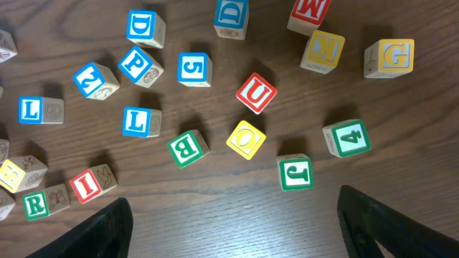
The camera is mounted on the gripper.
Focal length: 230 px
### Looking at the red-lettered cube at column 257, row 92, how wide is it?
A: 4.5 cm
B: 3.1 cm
B

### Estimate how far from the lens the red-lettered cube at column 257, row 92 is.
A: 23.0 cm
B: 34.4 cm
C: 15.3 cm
A

